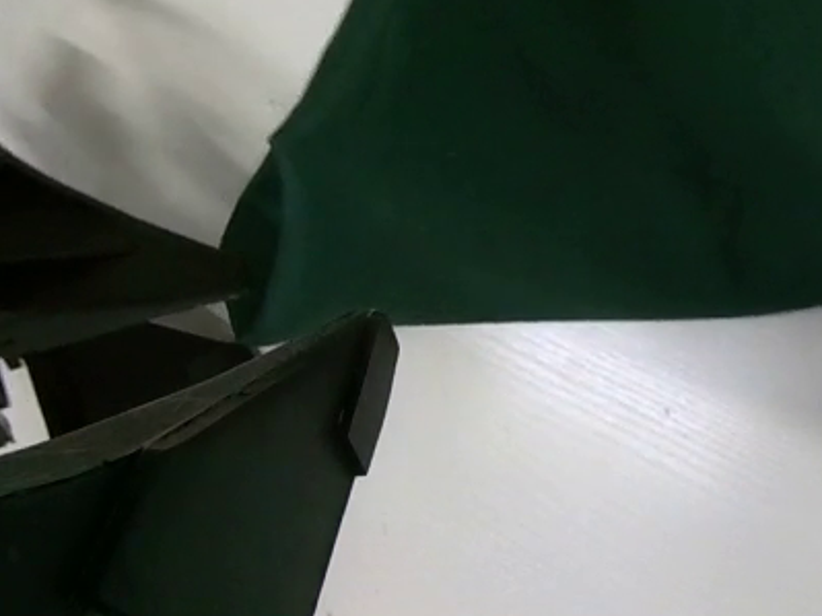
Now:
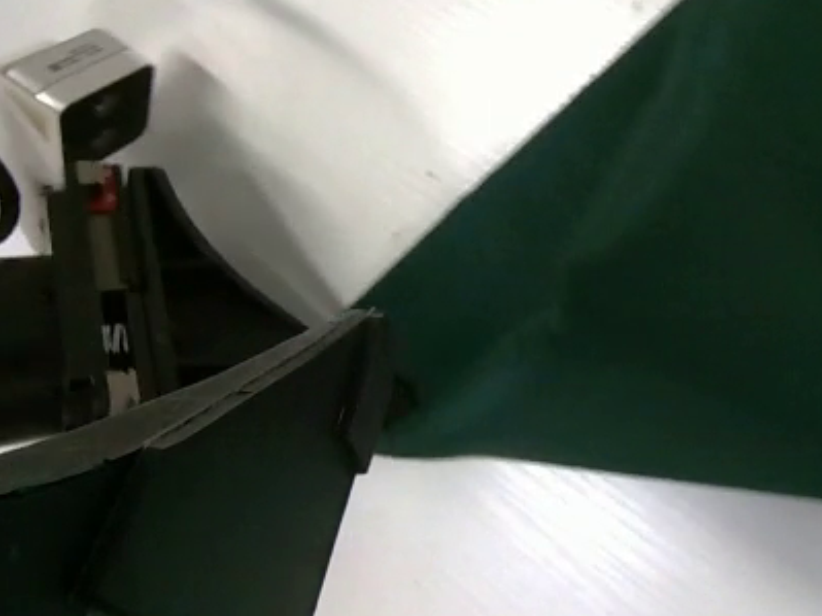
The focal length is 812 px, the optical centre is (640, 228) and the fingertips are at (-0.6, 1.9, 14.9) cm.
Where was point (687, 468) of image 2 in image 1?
[529, 308]
